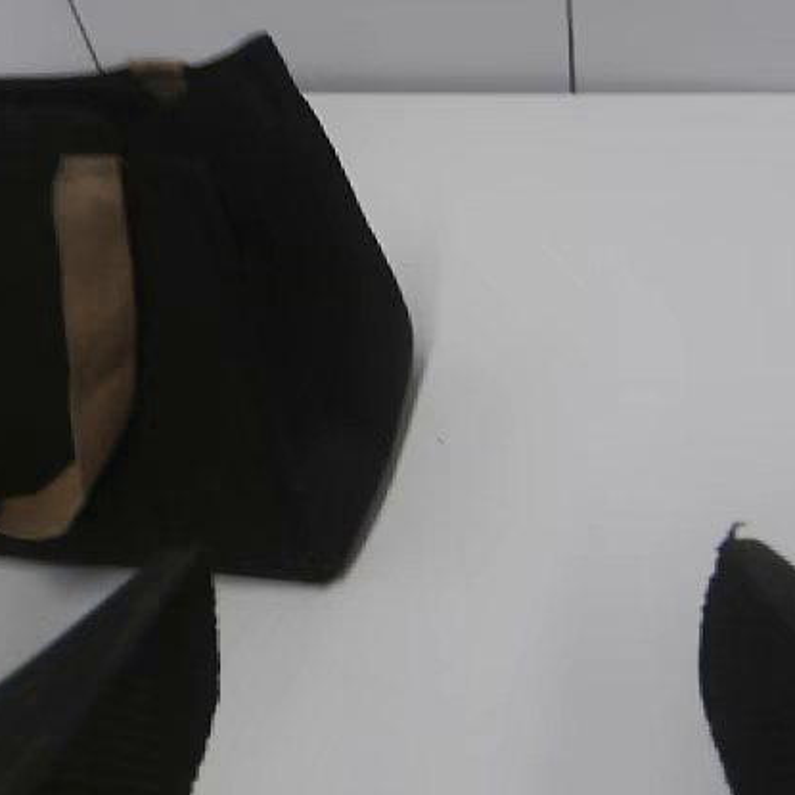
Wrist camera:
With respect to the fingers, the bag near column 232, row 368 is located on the left.
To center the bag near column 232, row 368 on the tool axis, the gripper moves 77 mm to the left and 46 mm down.
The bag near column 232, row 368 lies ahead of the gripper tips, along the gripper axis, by 214 mm.
